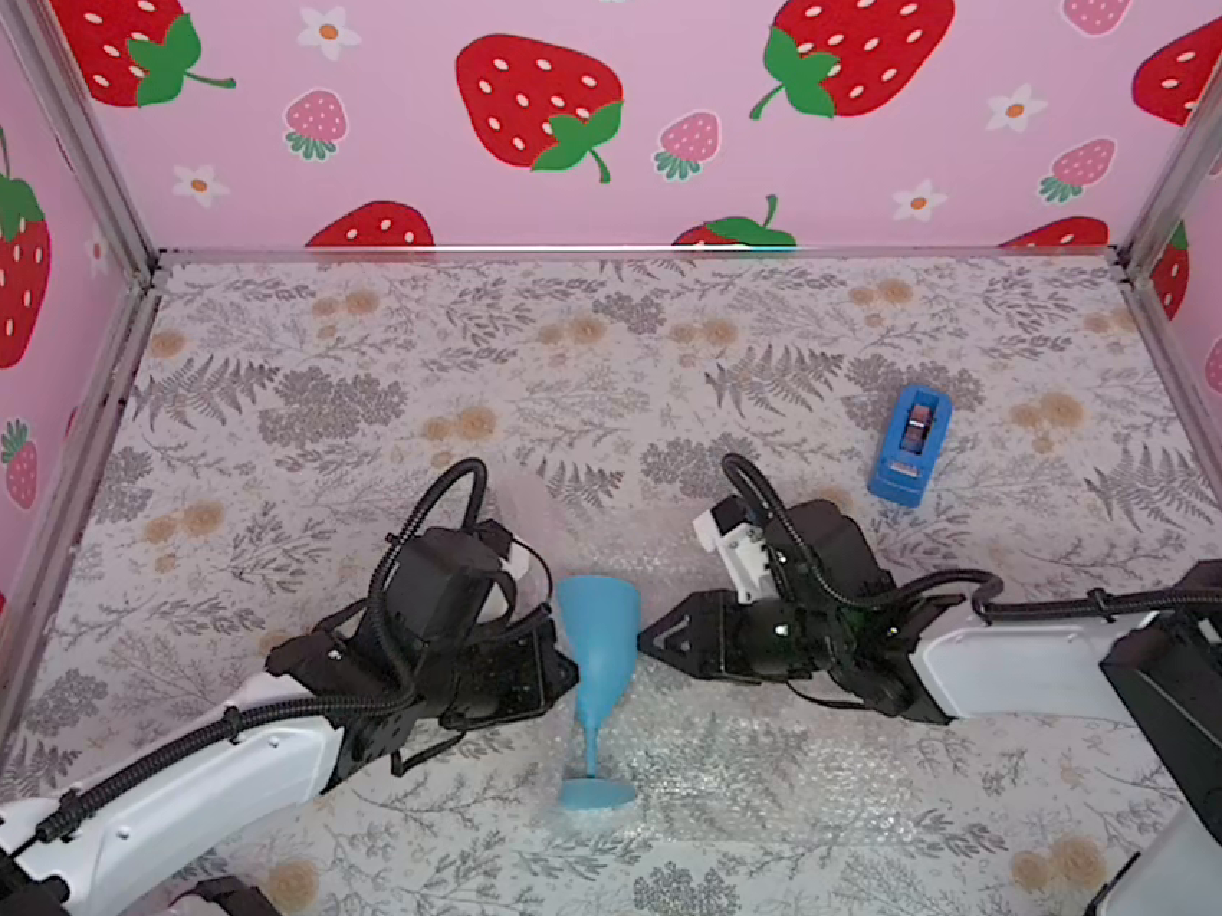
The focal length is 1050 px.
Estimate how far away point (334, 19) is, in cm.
104.6
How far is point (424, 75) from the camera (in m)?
1.097
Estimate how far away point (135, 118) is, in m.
1.116
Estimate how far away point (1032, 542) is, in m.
0.998
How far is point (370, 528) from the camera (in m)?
1.007
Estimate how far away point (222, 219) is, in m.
1.233
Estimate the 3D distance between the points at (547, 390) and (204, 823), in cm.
64.9
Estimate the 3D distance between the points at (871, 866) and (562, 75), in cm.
78.5
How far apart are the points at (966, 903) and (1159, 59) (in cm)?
83.3
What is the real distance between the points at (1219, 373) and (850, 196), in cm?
43.9
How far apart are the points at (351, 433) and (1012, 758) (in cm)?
68.3
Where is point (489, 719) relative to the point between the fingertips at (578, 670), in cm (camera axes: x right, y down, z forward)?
-6.4, 1.3, -7.6
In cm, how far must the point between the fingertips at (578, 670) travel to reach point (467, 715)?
13.2
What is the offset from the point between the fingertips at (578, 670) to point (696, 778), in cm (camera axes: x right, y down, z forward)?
9.6, 9.3, 1.8
